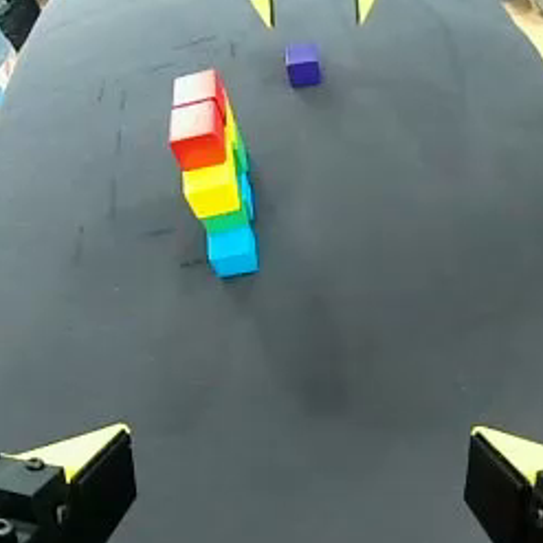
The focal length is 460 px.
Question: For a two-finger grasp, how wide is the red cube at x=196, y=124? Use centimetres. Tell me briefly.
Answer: It's about 3.5 centimeters across.

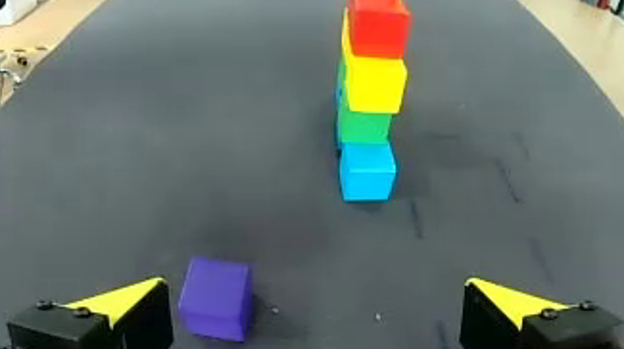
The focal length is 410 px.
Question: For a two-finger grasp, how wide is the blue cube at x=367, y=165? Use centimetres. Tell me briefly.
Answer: It's about 3.5 centimeters across.

